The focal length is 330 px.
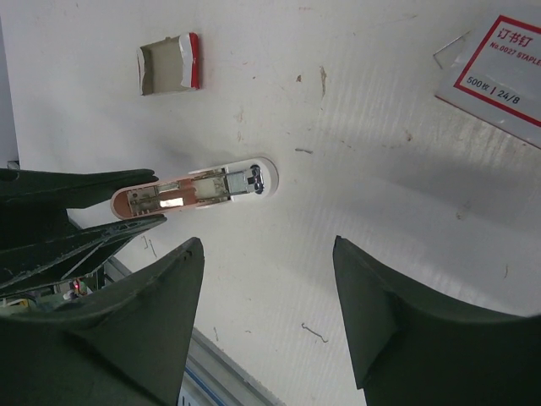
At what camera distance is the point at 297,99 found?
0.636ft

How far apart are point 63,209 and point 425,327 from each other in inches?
9.67

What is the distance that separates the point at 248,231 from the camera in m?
0.24

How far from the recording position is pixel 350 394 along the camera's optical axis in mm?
209

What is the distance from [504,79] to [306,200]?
0.11 metres

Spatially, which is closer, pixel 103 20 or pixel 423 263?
pixel 423 263

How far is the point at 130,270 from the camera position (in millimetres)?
381

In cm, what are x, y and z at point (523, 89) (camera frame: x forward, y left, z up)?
(11.7, -9.0, 4.2)

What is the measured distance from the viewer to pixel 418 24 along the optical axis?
146 mm

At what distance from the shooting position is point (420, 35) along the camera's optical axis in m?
0.15

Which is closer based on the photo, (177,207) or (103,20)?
(177,207)

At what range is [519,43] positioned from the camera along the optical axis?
11.4 centimetres

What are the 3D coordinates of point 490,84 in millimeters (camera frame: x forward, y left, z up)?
(122, -82, 45)

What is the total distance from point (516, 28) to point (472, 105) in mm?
27

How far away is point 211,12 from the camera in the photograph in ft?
0.73

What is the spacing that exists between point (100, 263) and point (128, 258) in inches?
5.90

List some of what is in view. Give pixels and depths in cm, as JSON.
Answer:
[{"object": "stapler", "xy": [199, 190], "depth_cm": 21.5}, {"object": "printed staple box sleeve", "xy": [499, 68], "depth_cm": 11.9}]

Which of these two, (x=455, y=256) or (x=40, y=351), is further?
(x=455, y=256)
